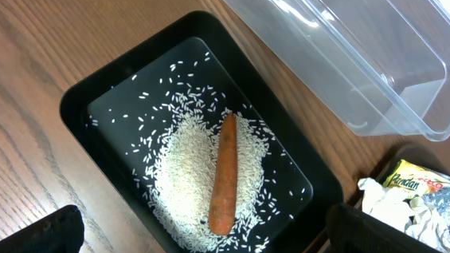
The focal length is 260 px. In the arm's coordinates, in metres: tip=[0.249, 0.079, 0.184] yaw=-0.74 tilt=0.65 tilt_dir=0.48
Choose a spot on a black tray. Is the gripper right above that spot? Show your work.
Black tray: pixel (195, 39)
Going straight down, the gripper lands at: (157, 182)
Offset right in the picture ≈ 0.037 m
Offset up in the picture ≈ 0.165 m
Picture right, in the arm's axes = (cos(yaw), sin(yaw)) = (cos(-0.74), sin(-0.74)) = (0.738, -0.674)
Picture up, in the arm's axes = (-sin(yaw), cos(yaw)) = (0.674, 0.738)
Move = offset right × picture right + offset up × picture up = 0.037 × (0.738, -0.674) + 0.165 × (0.674, 0.738) = (0.139, 0.097) m
Target = tip + move = (0.249, 0.079) + (0.139, 0.097) = (0.388, 0.176) m
Distance to move = √(0.139² + 0.097²) = 0.169 m
Lined up (within 0.02 m)? 0.169 ≥ 0.02, so no
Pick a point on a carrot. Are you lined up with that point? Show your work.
Carrot: pixel (221, 212)
Going straight down, the gripper lands at: (157, 182)
Offset right in the picture ≈ 0.064 m
Offset up in the picture ≈ -0.028 m
Picture right, in the arm's axes = (cos(yaw), sin(yaw)) = (cos(-0.74), sin(-0.74)) = (0.738, -0.674)
Picture up, in the arm's axes = (-sin(yaw), cos(yaw)) = (0.674, 0.738)
Move = offset right × picture right + offset up × picture up = 0.064 × (0.738, -0.674) + (-0.028) × (0.674, 0.738) = (0.028, -0.064) m
Target = tip + move = (0.249, 0.079) + (0.028, -0.064) = (0.277, 0.015) m
Distance to move = √(0.028² + (-0.064)²) = 0.070 m
Lined up (within 0.02 m)? 0.070 ≥ 0.02, so no
